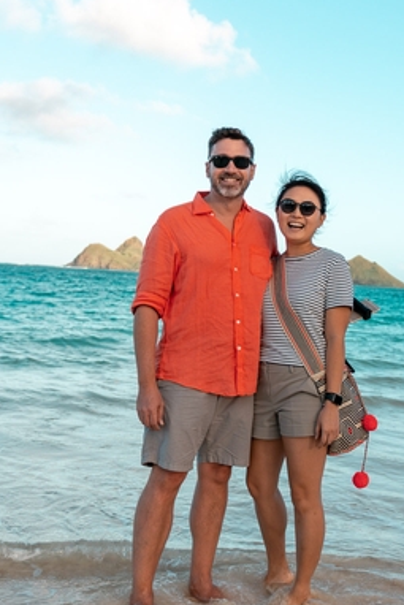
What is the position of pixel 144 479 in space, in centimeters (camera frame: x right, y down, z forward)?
(-46, 145, 679)

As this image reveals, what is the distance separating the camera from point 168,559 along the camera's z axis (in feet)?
16.0

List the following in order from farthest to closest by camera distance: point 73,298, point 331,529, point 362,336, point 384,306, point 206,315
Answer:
point 384,306 > point 73,298 > point 362,336 > point 331,529 > point 206,315

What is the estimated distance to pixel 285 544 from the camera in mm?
4860

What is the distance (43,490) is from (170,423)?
253 centimetres

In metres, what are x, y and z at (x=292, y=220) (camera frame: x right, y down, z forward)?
(0.47, -0.42, 4.13)

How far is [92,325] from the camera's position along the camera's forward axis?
996 inches

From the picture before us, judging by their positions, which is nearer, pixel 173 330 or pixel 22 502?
pixel 173 330

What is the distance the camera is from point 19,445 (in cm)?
773

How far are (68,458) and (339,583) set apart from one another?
3410mm

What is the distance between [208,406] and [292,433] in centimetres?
45

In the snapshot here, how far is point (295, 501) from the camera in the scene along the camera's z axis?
4176 millimetres

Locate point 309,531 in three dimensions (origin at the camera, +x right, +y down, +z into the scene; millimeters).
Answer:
(552, 1165, 4168)

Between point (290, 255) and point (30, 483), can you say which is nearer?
point (290, 255)

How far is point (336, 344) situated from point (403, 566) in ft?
5.28

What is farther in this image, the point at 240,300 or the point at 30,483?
the point at 30,483

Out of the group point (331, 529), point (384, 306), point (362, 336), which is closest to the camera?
point (331, 529)

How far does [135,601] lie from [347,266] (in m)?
1.94

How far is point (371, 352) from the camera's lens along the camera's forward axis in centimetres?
2154

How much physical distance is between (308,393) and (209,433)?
21.7 inches

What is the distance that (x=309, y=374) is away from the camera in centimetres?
412

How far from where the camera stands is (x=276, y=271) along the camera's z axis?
4.23m

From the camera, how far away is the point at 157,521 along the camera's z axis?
13.7ft
